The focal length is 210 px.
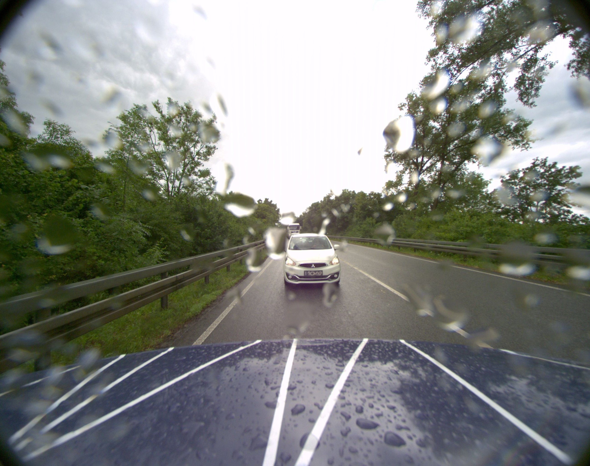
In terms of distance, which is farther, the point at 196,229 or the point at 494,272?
the point at 196,229

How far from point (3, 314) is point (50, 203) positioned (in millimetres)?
3588

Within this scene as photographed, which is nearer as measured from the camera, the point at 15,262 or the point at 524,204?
the point at 15,262

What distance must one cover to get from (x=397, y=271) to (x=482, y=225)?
7.15m

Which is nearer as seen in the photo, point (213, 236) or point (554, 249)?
point (554, 249)

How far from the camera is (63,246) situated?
4738 mm

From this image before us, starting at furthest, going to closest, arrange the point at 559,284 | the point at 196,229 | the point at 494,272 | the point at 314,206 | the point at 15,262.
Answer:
the point at 314,206, the point at 196,229, the point at 494,272, the point at 559,284, the point at 15,262

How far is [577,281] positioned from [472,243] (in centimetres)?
434

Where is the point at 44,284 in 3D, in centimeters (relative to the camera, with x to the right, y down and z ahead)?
(-468, 92, 385)

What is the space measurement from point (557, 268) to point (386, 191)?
1196 inches

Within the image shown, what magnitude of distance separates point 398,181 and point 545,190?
668 inches

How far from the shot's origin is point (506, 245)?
28.9ft

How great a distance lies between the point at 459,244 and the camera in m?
11.1

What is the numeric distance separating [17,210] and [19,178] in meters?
1.28

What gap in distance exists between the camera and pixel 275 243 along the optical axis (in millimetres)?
27247

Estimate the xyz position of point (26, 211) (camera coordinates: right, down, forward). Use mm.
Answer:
(-6359, -550, 4887)

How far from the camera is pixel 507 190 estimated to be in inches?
1245

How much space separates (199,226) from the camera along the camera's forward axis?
36.0ft

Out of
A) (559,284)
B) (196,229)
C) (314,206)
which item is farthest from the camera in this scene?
(314,206)

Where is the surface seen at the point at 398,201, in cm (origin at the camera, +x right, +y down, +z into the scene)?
(1564, -519, 3158)

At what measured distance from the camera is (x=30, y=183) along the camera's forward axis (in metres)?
5.31

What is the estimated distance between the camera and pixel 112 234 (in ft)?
16.2

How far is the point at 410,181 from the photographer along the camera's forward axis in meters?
30.3
